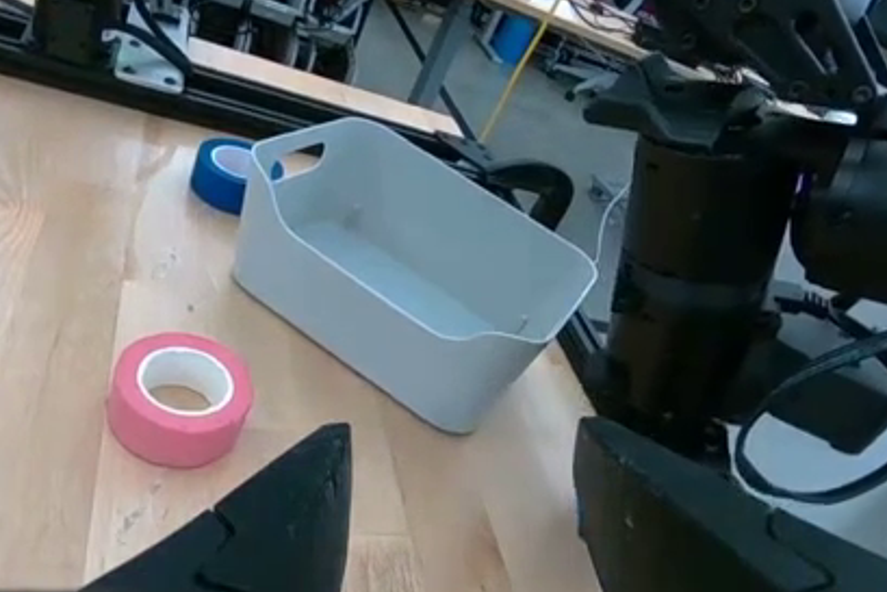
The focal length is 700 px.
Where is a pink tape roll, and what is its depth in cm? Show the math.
Location: (176, 439)
Edge pixels: (113, 384), (246, 417)
Apparent size = √((246 - 113)² + (417 - 384)²) = 137 px
Real size ≈ 5.9 cm
Distance from the camera = focal length · real size / apparent size = 700 · 5.9 / 137 = 30.1 cm
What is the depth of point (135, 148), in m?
0.496
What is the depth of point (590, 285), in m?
0.423
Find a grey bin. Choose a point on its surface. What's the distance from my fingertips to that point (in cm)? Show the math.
Where the fingertips would meet: pixel (462, 446), depth ≈ 10.9 cm
Grey bin: pixel (393, 259), depth ≈ 50.6 cm
Forward = object depth - fingertip depth = 50.6 - 10.9 = 39.7 cm
Right of the fingertips ≈ -1.1 cm
Down from the fingertips ≈ -6.8 cm
Straight-line distance = √(forward² + right² + down²) = √(39.7² + (-1.1)² + (-6.8)²) = 40.3 cm
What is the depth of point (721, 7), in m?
0.218
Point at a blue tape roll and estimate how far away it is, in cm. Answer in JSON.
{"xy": [224, 163], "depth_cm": 47.5}
